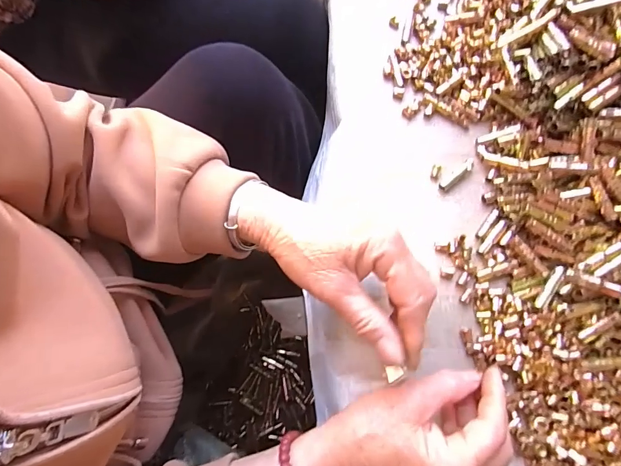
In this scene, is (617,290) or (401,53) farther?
(401,53)

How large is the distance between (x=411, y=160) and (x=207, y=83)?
203 millimetres

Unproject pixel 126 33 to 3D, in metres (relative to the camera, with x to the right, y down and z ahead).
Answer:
(-0.250, -0.270, 0.516)

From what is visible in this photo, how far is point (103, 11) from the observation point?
495 millimetres

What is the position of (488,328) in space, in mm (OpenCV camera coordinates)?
(146, 78, 312)

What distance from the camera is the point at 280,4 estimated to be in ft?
1.43

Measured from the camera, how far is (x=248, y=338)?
0.64 metres

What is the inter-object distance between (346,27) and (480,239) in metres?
0.26

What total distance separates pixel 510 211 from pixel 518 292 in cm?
7.0

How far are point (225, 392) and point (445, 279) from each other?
448mm

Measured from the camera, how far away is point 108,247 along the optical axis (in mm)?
352

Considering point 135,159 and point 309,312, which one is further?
point 309,312

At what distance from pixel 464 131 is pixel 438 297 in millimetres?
166

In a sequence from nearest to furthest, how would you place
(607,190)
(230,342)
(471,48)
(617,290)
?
1. (617,290)
2. (607,190)
3. (471,48)
4. (230,342)

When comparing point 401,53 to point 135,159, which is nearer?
point 135,159

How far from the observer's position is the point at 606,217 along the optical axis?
32.4 cm

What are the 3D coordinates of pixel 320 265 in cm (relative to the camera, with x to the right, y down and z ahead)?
(0.6, 2.0, 24.1)

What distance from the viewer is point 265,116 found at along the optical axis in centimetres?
36.5

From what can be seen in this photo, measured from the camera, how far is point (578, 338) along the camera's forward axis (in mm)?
294

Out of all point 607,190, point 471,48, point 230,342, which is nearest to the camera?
point 607,190

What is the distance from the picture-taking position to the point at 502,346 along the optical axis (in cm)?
30.4

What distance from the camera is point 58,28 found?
1.668ft

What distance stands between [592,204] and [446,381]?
0.681 ft
